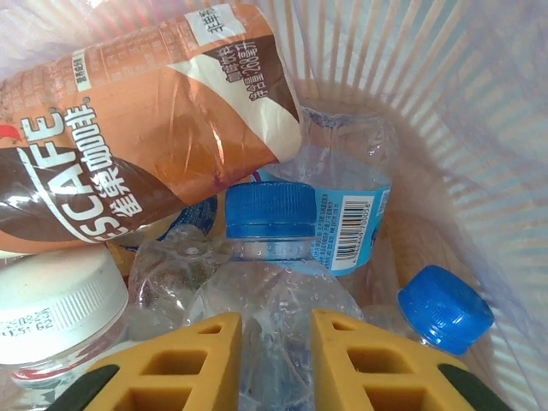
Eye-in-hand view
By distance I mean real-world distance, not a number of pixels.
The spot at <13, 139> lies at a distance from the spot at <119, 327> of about 6.4 centimeters.
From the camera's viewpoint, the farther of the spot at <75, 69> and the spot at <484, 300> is the spot at <484, 300>.
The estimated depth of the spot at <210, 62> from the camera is 9.0 centimeters.
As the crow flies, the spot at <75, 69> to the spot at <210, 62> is 3.6 centimeters.
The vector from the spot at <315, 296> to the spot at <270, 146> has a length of 4.6 centimeters.
